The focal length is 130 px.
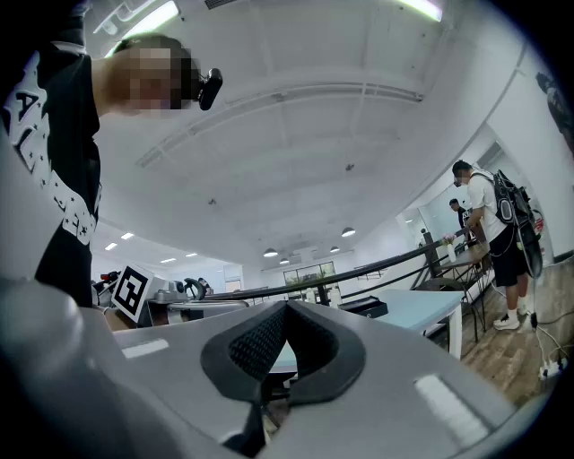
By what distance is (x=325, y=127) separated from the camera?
2.257 meters

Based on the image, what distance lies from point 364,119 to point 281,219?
3722 millimetres

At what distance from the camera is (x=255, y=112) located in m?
1.780

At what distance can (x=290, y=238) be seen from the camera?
612.3 centimetres

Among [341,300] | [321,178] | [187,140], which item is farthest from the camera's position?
[321,178]

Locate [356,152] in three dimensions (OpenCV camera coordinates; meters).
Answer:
(1.728, -1.972, 2.894)

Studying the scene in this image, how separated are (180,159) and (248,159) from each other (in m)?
1.378

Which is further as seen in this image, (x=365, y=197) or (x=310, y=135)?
(x=365, y=197)

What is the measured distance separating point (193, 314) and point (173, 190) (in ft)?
12.068

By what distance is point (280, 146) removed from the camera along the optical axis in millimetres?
2496

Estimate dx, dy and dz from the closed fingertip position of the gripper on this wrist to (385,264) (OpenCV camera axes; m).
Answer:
(1.036, 0.295, 1.120)

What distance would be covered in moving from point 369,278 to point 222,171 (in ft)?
22.953

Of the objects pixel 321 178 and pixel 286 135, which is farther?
pixel 321 178

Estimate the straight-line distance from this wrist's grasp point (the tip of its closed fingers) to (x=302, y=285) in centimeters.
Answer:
130.4

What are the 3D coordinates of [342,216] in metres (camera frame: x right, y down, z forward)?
(2.331, -0.650, 5.505)

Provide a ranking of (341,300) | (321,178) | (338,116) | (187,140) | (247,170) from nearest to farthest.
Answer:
(341,300) < (187,140) < (338,116) < (247,170) < (321,178)

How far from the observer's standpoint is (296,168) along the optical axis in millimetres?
3070

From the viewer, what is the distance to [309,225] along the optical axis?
553.0 centimetres

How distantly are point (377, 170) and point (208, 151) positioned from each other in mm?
4501

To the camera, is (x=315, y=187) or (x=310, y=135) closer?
(x=310, y=135)

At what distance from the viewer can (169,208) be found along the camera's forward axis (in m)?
2.892

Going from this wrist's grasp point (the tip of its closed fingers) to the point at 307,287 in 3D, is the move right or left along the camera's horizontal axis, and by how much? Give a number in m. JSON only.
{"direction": "right", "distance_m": 0.207}

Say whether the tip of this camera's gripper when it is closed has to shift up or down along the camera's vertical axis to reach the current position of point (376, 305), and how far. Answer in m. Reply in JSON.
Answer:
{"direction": "down", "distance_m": 0.380}

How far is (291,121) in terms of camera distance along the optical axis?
205.8 centimetres

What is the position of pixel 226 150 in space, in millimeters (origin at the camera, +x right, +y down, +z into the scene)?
(-1174, -1584, 2271)

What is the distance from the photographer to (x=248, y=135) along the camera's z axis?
214.5 cm

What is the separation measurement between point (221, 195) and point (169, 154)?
154.4cm
